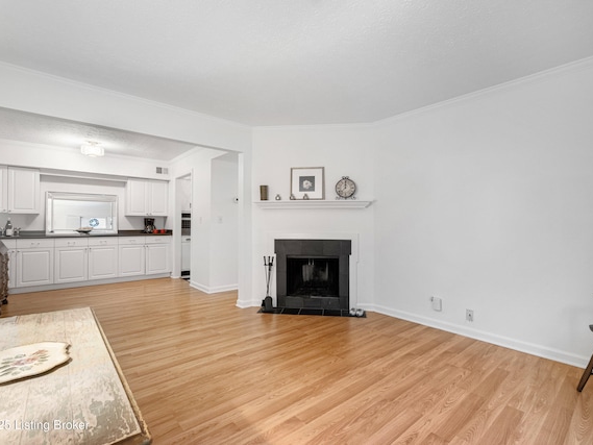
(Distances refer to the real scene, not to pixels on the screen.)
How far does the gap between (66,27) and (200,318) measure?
302 centimetres

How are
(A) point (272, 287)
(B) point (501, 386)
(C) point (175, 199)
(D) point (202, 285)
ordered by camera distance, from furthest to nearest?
(C) point (175, 199) > (D) point (202, 285) > (A) point (272, 287) > (B) point (501, 386)

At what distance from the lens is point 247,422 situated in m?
1.82

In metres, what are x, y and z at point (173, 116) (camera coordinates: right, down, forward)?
(-1.41, -1.22, 3.59)

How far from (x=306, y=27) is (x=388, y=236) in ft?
8.36

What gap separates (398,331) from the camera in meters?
3.26

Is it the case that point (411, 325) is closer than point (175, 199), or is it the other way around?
point (411, 325)

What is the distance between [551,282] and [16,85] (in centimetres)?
494

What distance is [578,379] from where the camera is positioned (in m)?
2.24

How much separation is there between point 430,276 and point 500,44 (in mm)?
2285

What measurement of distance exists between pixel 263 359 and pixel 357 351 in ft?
2.78

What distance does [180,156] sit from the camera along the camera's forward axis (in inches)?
243

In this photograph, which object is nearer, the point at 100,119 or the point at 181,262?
the point at 100,119

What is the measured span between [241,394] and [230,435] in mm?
402

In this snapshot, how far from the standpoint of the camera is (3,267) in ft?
13.6

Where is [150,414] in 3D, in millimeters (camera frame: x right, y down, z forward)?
(-891, 1173, 1917)

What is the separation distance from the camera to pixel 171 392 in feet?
7.09

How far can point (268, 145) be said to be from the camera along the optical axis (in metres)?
4.32

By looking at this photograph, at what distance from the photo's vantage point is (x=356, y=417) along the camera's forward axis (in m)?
1.85

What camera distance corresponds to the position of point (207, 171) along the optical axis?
5.29 meters

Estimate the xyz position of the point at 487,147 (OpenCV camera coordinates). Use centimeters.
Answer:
(190, -75, 300)

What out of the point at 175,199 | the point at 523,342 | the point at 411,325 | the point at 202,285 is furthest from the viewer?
the point at 175,199

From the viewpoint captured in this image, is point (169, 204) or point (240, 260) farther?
point (169, 204)
